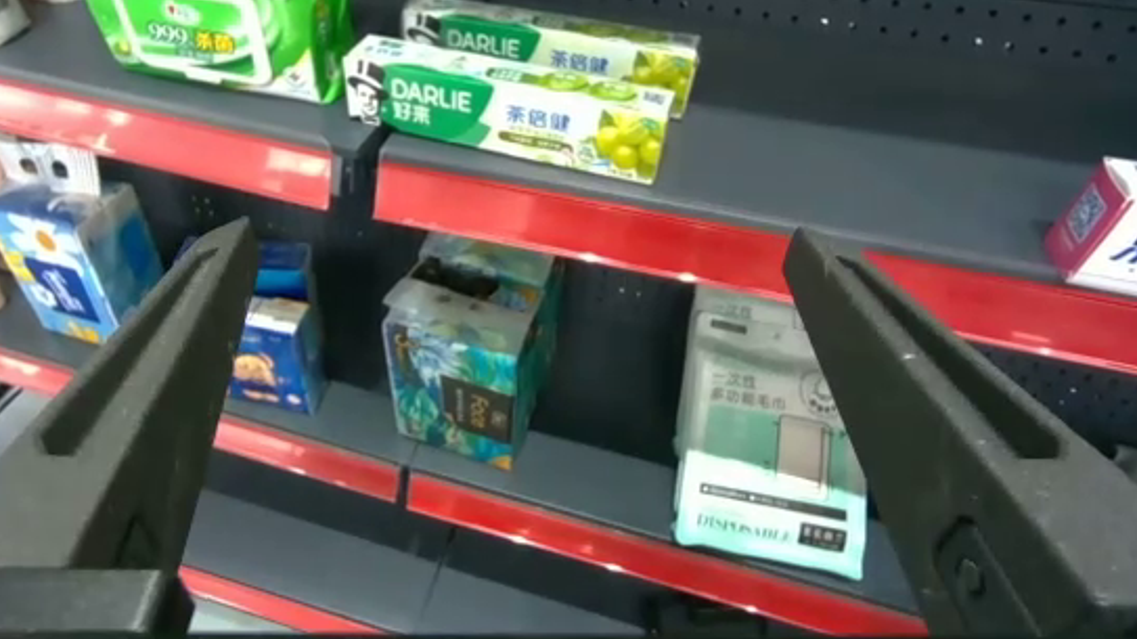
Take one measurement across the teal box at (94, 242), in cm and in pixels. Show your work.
Physical size ≈ 15.0 cm
Opposite edges: (19, 282), (141, 218)
Size in the image = √((141 − 19)² + (282 − 218)²) = 138 px
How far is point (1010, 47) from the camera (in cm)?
56.1
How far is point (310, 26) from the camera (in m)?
0.45
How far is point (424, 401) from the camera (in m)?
0.67
